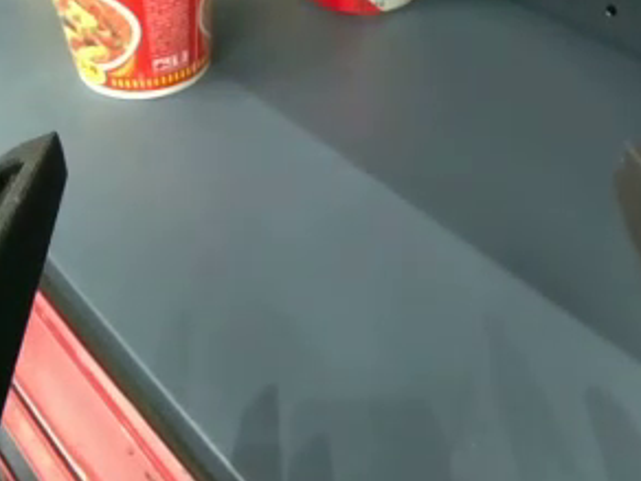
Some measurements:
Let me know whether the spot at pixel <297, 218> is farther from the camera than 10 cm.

yes

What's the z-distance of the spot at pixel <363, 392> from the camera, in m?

Its depth is about 0.243 m.

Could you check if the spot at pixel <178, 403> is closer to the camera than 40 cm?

yes

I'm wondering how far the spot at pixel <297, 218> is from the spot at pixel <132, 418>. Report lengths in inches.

It's about 4.0 in.

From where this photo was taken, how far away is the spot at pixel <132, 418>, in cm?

Depth: 23.6 cm.

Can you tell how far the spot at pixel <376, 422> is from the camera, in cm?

Estimated at 23.6 cm.

